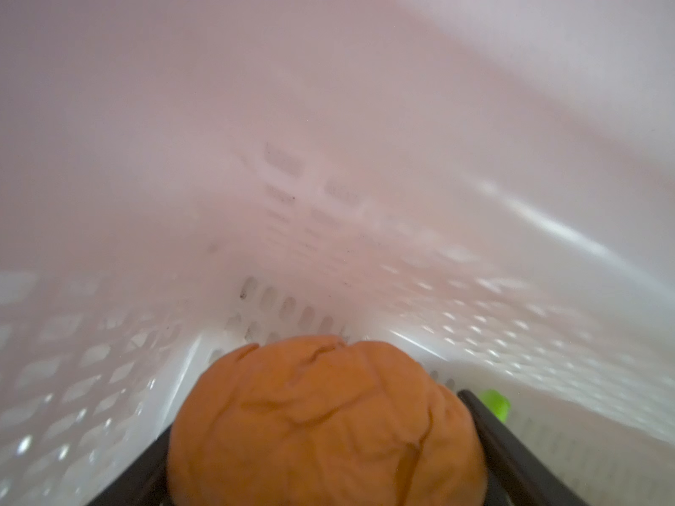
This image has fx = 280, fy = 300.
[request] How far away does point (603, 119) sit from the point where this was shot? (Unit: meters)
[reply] It's about 0.151 meters away.
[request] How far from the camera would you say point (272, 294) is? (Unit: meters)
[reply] Close to 0.129 meters.
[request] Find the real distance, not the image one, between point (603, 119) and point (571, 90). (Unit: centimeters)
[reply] approx 2.4 centimeters
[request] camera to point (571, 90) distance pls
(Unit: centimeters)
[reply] Approximately 14.8 centimeters.
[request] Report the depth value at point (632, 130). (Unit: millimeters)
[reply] Its depth is about 153 millimeters.
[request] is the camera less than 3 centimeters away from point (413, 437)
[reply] No
